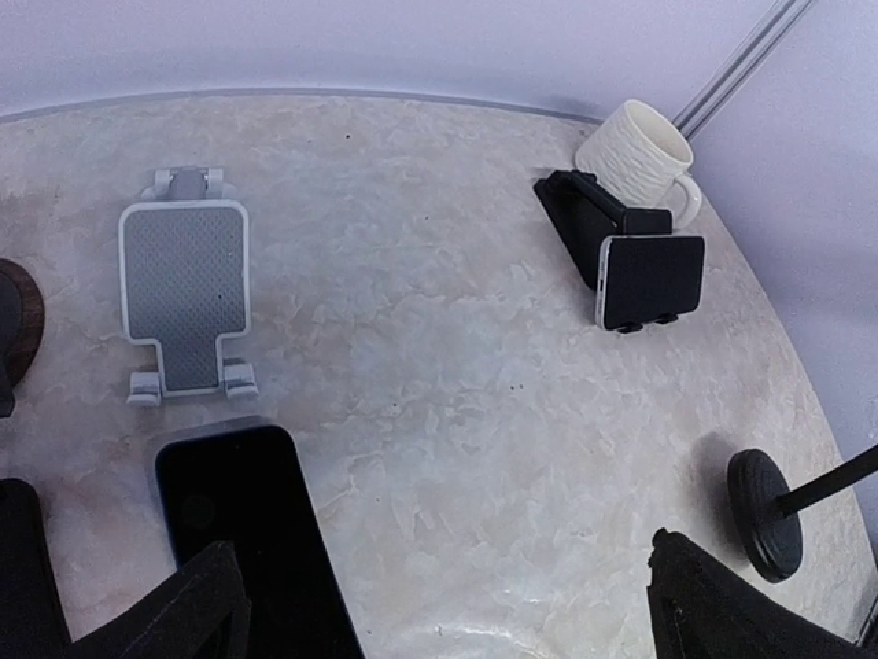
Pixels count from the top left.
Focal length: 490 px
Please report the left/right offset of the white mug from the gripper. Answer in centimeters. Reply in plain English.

18.0 cm right, approximately.

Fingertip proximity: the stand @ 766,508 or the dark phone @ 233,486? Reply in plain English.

The dark phone is the nearer one.

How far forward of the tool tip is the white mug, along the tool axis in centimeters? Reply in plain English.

About 36.9 cm, forward only.

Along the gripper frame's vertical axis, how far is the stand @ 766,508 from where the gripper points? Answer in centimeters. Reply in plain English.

For the arm to point straight at the stand @ 766,508, its up/down shift in the tool frame is 16.0 cm down.

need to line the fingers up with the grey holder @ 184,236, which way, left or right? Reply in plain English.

Confirmed: left.

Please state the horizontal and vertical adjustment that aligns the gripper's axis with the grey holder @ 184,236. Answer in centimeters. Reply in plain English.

Go 12.2 cm left and 3.6 cm up.

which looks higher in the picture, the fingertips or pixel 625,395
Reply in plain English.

In the picture, pixel 625,395 appears higher than the fingertips.

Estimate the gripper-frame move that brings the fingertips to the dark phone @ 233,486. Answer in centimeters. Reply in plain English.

Move 9.8 cm left, 7.0 cm down and 9.2 cm forward.

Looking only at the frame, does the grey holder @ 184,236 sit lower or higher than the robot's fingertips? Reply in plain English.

In the frame, the grey holder @ 184,236 appears higher than the robot's fingertips.

